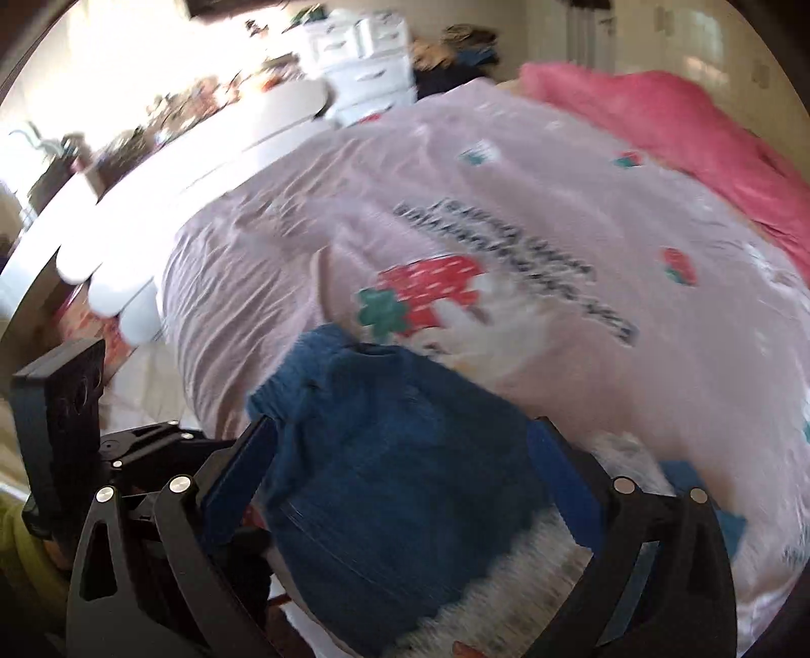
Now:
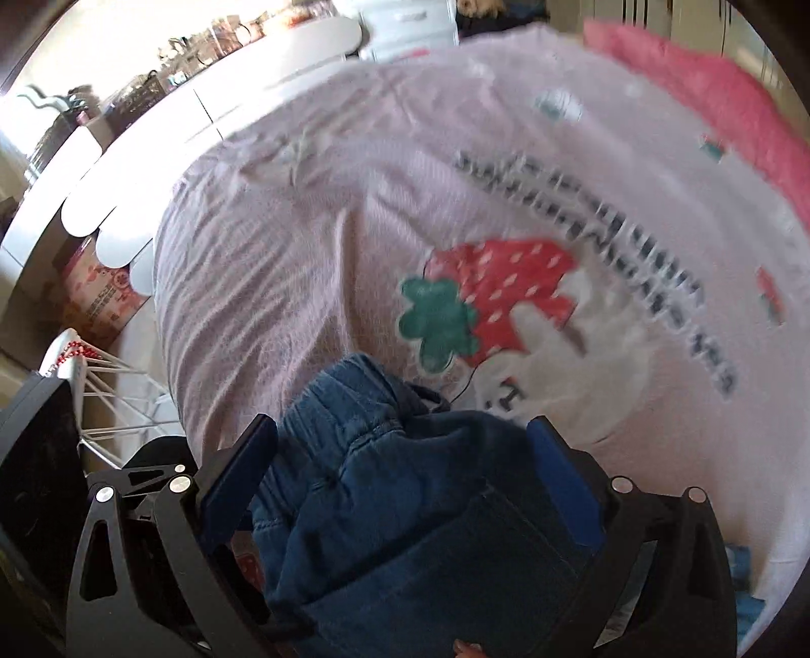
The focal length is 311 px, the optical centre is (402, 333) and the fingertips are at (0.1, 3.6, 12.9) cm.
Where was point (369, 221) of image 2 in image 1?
[335, 257]
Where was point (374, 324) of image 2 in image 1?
[341, 319]
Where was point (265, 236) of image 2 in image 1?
[261, 270]
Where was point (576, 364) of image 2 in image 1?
[483, 331]
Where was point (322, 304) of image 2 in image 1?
[305, 310]
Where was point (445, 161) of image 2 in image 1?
[388, 209]
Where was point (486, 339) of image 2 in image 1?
[415, 321]
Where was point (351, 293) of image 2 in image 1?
[325, 302]
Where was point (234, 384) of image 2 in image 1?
[242, 370]
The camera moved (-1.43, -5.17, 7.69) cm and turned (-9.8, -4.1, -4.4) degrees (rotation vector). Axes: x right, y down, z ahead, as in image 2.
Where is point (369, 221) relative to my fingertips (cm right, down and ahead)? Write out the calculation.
Match in image 1: (335, 257)
Lens distortion: small
With the camera's turn undone = (335, 257) rotated by (9.8, 4.1, 4.4) degrees = (363, 195)
Shift in y = 195 − 221 = -26 px
Pixels from centre = 195 − 333 = -138 px
Depth = (focal length × move down − pixels from centre × move ahead) ÷ shift = (311 × (-5.17) − (-138) × 7.69) ÷ (-26) = (-1607.87 − (-1061.22)) ÷ (-26) = -546.65 ÷ (-26) = 21.0 cm
Right of the camera ≈ -2.3 cm
Down from the camera ≈ -7.9 cm
From the fingertips = (right, down, depth) − fingertips = (-2.3, -7.9, 21.0) − (0.1, 3.6, 12.9) = (-2.4, -11.5, 8.1) cm
Between the fingers? no
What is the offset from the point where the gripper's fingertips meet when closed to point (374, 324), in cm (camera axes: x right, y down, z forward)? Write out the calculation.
Match in image 1: (341, 319)
Lens distortion: small
With the camera's turn undone = (341, 319) rotated by (9.8, 4.1, 4.4) degrees = (366, 261)
Shift in y = 261 − 324 = -63 px
Pixels from centre = 261 − 333 = -72 px
Depth = (focal length × move down − pixels from centre × move ahead) ÷ shift = (311 × (-5.17) − (-72) × 7.69) ÷ (-63) = (-1607.87 − (-553.68)) ÷ (-63) = -1054.19 ÷ (-63) = 16.7 cm
Right of the camera = (x − centre x) × depth ÷ focal length = (374 − 402) × 16.7 ÷ 311 = -1.5 cm
Down from the camera = (y − centre y) × depth ÷ focal length = (324 − 333) × 16.7 ÷ 311 = -0.5 cm
From the fingertips = (right, down, depth) − fingertips = (-1.5, -0.5, 16.7) − (0.1, 3.6, 12.9) = (-1.6, -4.1, 3.8) cm
Between the fingers? no
